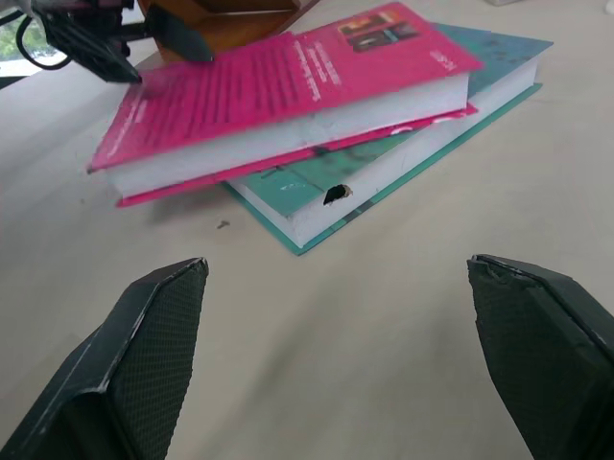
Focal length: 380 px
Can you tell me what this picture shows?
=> A pink book rests tilted on top of a teal book on a pale surface, with dark gripper fingers in the foreground and another dark gripper-like device touching the pink book at the upper left.
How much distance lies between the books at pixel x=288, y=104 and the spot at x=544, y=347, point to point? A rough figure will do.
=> 187mm
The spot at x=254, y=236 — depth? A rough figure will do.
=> 229mm
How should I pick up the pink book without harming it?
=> Grip it firmly by its closed covers and lift it gently so it doesn't fall open or bend.
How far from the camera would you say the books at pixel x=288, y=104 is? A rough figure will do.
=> 220mm
